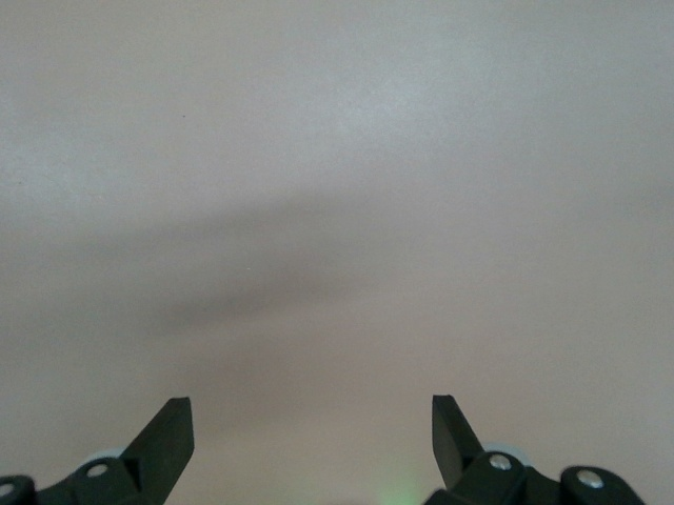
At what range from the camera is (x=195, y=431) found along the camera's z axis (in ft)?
2.05

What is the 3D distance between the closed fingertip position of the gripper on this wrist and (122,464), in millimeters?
72

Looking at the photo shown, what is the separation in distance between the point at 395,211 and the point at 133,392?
1.544ft

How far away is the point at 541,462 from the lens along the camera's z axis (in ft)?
2.15

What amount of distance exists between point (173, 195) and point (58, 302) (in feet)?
0.76

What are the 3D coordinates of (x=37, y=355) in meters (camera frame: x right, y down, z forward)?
(-0.440, 0.147, 0.587)

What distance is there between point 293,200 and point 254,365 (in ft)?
0.83

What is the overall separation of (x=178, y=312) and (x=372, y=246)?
29.0 cm

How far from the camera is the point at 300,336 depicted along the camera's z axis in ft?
1.94

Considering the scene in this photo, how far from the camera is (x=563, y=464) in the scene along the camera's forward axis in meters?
0.66

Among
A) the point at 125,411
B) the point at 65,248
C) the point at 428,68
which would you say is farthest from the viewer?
the point at 125,411

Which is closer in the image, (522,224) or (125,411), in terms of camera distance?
(522,224)

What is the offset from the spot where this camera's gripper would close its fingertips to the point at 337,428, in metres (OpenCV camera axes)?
(0.007, 0.212, 0.468)

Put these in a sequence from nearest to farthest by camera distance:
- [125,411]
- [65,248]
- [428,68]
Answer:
[428,68] < [65,248] < [125,411]

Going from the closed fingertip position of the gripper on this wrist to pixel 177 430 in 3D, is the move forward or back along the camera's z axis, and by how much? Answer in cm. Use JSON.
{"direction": "back", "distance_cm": 2.7}

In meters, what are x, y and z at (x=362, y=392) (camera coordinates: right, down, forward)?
(0.035, 0.210, 0.616)

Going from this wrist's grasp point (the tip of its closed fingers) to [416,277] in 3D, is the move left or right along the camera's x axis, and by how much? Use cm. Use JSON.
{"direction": "right", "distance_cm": 11.8}

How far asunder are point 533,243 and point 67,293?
65.3cm

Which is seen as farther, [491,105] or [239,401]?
[239,401]

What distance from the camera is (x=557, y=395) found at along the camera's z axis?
24.63 inches

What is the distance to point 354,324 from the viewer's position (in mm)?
588

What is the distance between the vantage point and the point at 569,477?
0.312 feet

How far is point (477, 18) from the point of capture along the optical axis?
49.1cm

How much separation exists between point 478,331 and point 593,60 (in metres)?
0.39

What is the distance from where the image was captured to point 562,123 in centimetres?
52.4

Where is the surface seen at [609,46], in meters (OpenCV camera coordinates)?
(0.335, -0.258, 0.502)
